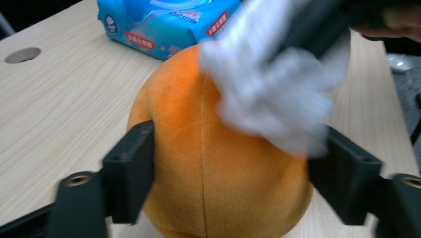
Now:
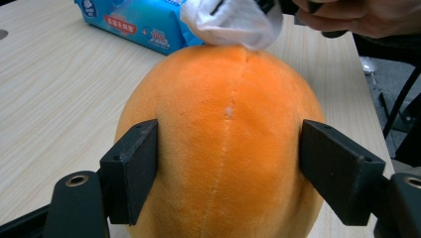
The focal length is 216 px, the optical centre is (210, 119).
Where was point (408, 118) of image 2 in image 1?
out of view
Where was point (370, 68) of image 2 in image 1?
[406, 66]
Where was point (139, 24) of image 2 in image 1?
[157, 40]
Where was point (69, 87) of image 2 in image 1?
[91, 105]
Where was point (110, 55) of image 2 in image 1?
[130, 70]
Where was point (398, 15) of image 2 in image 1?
out of view
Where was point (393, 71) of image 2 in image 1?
out of view
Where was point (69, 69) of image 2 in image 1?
[92, 86]
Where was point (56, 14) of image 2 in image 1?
[82, 29]
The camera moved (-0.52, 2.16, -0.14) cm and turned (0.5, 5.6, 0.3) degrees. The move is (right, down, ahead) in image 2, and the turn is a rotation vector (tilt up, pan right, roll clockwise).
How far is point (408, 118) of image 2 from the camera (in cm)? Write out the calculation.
In image 1: out of view, so can't triangulate
Depth by eye ≈ 115.2 cm
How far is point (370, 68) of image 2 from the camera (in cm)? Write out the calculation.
In image 1: (406, 66)
Lens distortion: small
Corrected for the turn = (406, 66) rotated by (-0.5, -5.6, -0.3) degrees = (370, 71)
Disparity in y = 71 - 68 = 3 px, too small to triangulate
Depth by eye ≈ 136.5 cm
